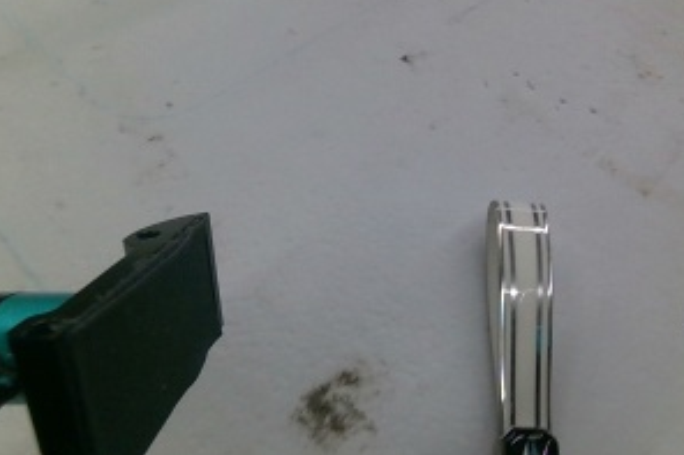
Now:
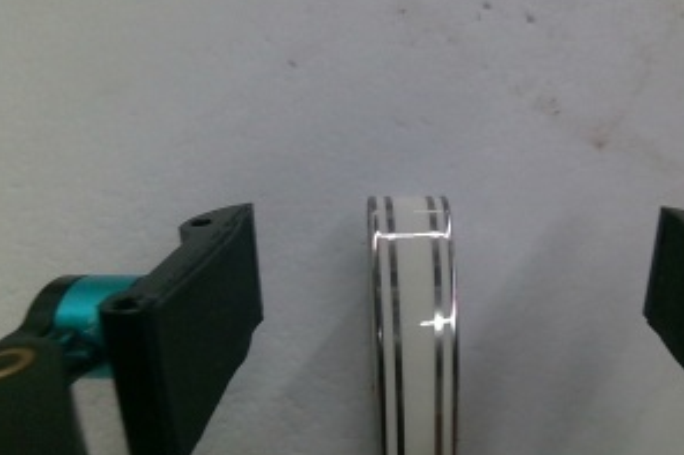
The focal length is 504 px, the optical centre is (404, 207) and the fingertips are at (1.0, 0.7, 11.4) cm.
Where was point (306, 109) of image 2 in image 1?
[441, 155]
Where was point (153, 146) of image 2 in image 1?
[342, 169]
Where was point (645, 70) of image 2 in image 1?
[678, 148]
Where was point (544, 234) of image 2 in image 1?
[607, 249]
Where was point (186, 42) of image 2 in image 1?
[363, 110]
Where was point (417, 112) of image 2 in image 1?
[516, 162]
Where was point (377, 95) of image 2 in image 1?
[489, 150]
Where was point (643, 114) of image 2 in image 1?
[677, 176]
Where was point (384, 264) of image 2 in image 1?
[506, 246]
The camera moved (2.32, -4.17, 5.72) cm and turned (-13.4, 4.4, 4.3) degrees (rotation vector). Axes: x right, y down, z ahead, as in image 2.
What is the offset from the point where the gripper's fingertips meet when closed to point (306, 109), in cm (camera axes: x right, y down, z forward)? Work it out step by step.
In image 1: (441, 155)
Lens distortion: small
Corrected for the turn = (441, 155) rotated by (13.4, -4.4, -4.3) degrees = (394, 30)
Parallax in x = 394 - 306 = 88 px
Pixels from centre = 394 - 404 = -10 px
Depth = (focal length * move right - pixels from centre * move ahead) / parallax = (504 * 2.32 - (-10) * 5.72) / 88 = (1169.28 - (-57.2)) / 88 = 1226.48 / 88 = 13.9 cm
Right of the camera = (x - centre x) * depth / focal length = (306 - 404) * 13.9 / 504 = -2.7 cm
Down from the camera = (y - centre y) * depth / focal length = (109 - 207) * 13.9 / 504 = -2.7 cm
From the fingertips = (right, down, depth) - fingertips = (-2.7, -2.7, 13.9) - (1.0, 0.7, 11.4) = (-3.7, -3.4, 2.5) cm
If I closed now, would that point be between the fingertips? no
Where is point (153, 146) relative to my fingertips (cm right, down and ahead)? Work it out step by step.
In image 1: (342, 169)
Lens distortion: small
Corrected for the turn = (342, 169) rotated by (13.4, -4.4, -4.3) degrees = (291, 51)
Parallax in x = 291 - 153 = 138 px
Pixels from centre = 291 - 404 = -113 px
Depth = (focal length * move right - pixels from centre * move ahead) / parallax = (504 * 2.32 - (-113) * 5.72) / 138 = (1169.28 - (-646.36)) / 138 = 1815.64 / 138 = 13.2 cm
Right of the camera = (x - centre x) * depth / focal length = (153 - 404) * 13.2 / 504 = -6.6 cm
Down from the camera = (y - centre y) * depth / focal length = (146 - 207) * 13.2 / 504 = -1.6 cm
From the fingertips = (right, down, depth) - fingertips = (-6.6, -1.6, 13.2) - (1.0, 0.7, 11.4) = (-7.6, -2.3, 1.8) cm
If I closed now, would that point be between the fingertips? no
